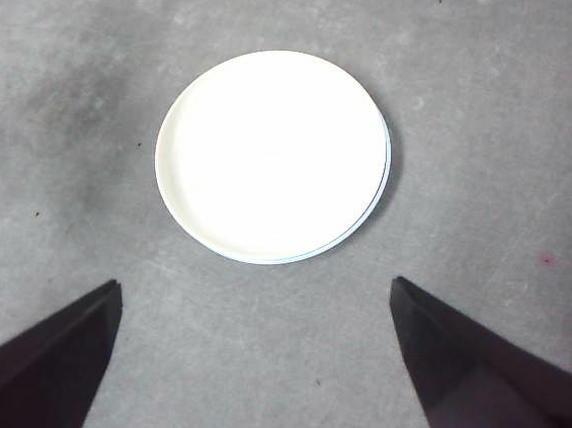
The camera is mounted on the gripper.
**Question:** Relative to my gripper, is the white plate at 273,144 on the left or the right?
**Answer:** Right

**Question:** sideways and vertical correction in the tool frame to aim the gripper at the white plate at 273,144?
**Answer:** Right by 0.02m, down by 0.05m

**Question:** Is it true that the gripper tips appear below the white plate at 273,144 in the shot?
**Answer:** Yes

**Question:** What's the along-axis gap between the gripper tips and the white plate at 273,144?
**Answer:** 0.31m

